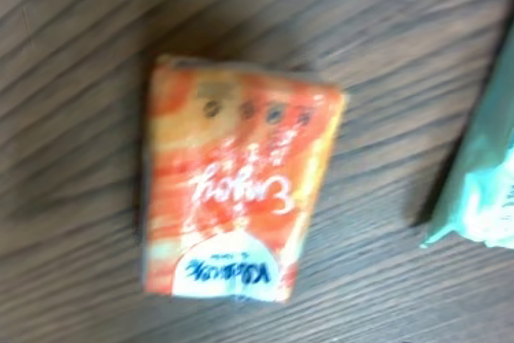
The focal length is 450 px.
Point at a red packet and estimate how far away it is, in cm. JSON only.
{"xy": [244, 121], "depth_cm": 12.2}
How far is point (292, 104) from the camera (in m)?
0.120
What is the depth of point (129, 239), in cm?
17.0
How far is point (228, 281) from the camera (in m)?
0.149
